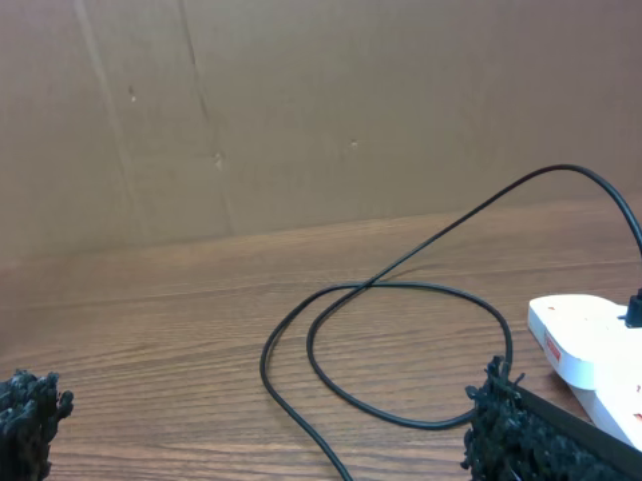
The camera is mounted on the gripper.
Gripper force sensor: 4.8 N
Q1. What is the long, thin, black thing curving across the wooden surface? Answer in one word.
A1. Cable

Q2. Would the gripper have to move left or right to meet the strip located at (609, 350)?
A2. right

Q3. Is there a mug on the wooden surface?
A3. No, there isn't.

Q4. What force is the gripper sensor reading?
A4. 4.8 N

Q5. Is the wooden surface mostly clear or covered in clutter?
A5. Mostly clear

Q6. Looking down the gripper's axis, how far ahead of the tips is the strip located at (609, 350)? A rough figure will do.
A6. 14 cm

